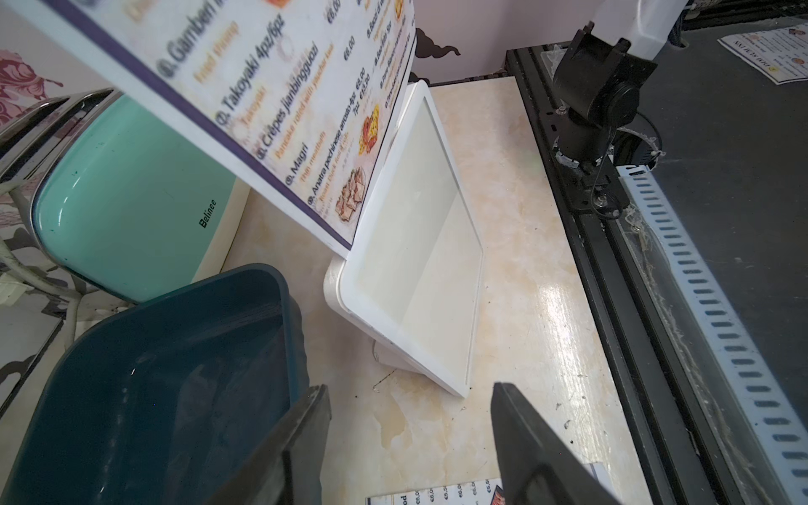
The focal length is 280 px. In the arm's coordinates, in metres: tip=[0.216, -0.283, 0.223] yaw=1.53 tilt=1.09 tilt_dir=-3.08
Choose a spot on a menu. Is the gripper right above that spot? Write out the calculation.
Menu: at (284, 74)
Spot straight below the gripper: (447, 435)
Error right in the picture ≈ -0.032 m
Error up in the picture ≈ 0.087 m
Picture right, in the arm's axes = (cos(yaw), sin(yaw)) = (cos(1.53), sin(1.53)) = (0.041, 0.999)
Picture up, in the arm's axes = (-sin(yaw), cos(yaw)) = (-0.999, 0.041)
Move = error right · picture right + error up · picture up = -0.032 · (0.041, 0.999) + 0.087 · (-0.999, 0.041) = (-0.088, -0.028) m
Goal = tip + move = (0.216, -0.283) + (-0.088, -0.028) = (0.128, -0.311) m
Length of the move = √((-0.088)² + (-0.028)²) = 0.092 m
Lined up (within 0.02 m)? 0.092 ≥ 0.02, so no
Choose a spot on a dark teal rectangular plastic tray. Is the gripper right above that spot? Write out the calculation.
Dark teal rectangular plastic tray: at (172, 388)
Spot straight below the gripper: (447, 435)
Error right in the picture ≈ -0.316 m
Error up in the picture ≈ 0.044 m
Picture right, in the arm's axes = (cos(yaw), sin(yaw)) = (cos(1.53), sin(1.53)) = (0.041, 0.999)
Picture up, in the arm's axes = (-sin(yaw), cos(yaw)) = (-0.999, 0.041)
Move = error right · picture right + error up · picture up = -0.316 · (0.041, 0.999) + 0.044 · (-0.999, 0.041) = (-0.057, -0.314) m
Goal = tip + move = (0.216, -0.283) + (-0.057, -0.314) = (0.159, -0.597) m
Length of the move = √((-0.057)² + (-0.314)²) = 0.319 m
Lined up (within 0.02 m)? 0.319 ≥ 0.02, so no
